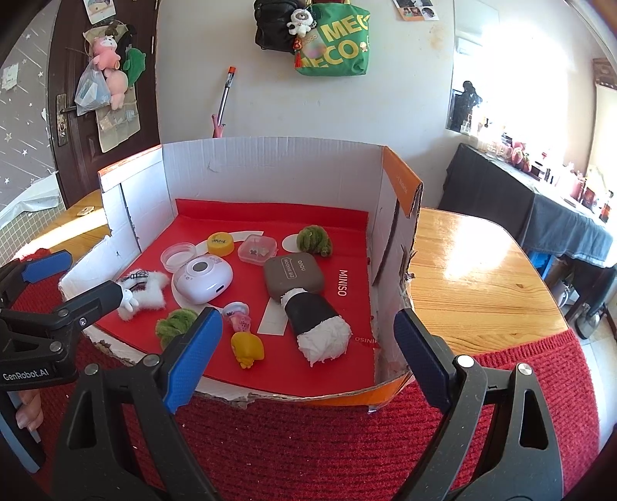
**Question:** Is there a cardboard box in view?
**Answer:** yep

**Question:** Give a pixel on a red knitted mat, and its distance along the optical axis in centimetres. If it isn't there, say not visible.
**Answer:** (309, 436), 10.8 cm

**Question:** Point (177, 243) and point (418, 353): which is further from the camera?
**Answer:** point (177, 243)

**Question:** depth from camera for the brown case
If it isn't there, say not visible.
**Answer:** 19.2 cm

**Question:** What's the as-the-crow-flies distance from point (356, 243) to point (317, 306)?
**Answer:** 11.6 cm

